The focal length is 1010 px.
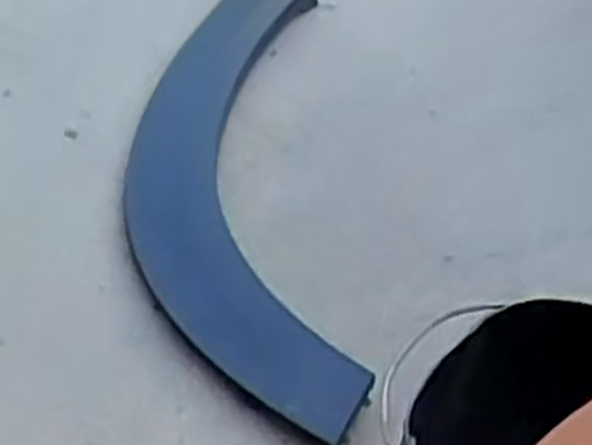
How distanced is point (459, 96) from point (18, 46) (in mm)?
535

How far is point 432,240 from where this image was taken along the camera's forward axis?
1039 mm

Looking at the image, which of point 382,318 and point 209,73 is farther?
point 209,73

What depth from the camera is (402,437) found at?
0.62m

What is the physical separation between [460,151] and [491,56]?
0.559 ft

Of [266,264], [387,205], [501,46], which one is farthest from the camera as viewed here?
[501,46]

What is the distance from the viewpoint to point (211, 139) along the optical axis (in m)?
1.09

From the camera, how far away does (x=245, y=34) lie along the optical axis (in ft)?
3.98

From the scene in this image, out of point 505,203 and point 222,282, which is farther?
point 505,203

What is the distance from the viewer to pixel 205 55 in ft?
3.88

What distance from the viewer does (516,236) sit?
3.421ft

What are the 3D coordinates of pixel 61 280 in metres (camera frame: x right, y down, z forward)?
(-0.226, 0.056, 0.957)

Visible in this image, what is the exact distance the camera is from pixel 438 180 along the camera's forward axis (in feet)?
3.56

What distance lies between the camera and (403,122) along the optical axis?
1.19m

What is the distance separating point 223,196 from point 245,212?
40mm

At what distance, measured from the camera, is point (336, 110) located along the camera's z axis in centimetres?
123.1

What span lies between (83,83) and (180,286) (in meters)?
0.36

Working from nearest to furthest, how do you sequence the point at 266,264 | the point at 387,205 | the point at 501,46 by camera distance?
the point at 266,264, the point at 387,205, the point at 501,46

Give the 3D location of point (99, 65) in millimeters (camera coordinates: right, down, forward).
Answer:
(-241, -193, 1224)

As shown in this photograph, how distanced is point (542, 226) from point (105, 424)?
494mm

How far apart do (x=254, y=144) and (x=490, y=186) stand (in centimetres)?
25.5

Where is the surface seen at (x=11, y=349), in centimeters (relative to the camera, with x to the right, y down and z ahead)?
(-26.2, 11.7, 90.4)

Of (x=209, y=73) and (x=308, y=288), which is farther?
(x=209, y=73)
